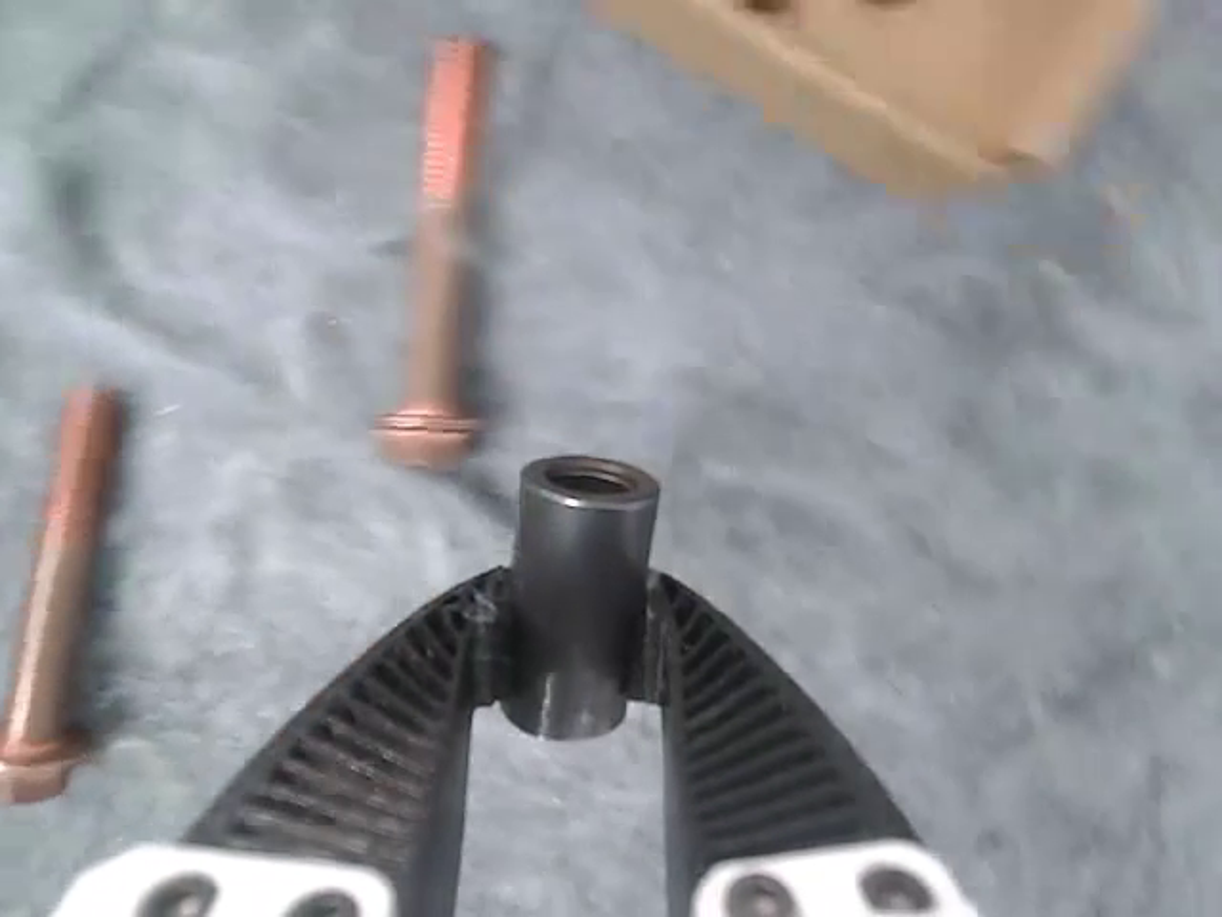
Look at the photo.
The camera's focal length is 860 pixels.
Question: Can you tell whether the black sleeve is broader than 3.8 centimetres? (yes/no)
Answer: no

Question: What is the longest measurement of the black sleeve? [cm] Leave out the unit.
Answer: 3.8

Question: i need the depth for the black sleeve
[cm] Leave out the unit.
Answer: 10.9

